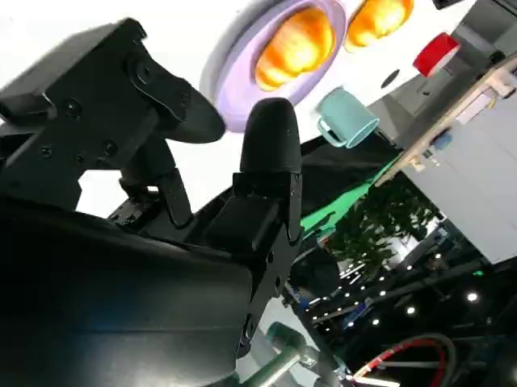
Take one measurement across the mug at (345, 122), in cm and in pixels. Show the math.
Physical size ≈ 11.0 cm
Edge pixels: (321, 100), (363, 139)
Size in pixels = √((363 − 321)² + (139 − 100)²) = 57 px
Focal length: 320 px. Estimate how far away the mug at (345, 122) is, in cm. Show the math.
Depth = focal length × physical size ÷ size in pixels = 320 × 11.0 ÷ 57 = 61.8 cm
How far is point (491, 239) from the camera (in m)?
2.53
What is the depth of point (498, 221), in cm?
238.4
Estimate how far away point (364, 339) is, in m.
5.80
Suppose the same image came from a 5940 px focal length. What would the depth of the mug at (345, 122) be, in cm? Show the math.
Depth = focal length × physical size ÷ size in pixels = 5940 × 11.0 ÷ 57 = 1146.3 cm
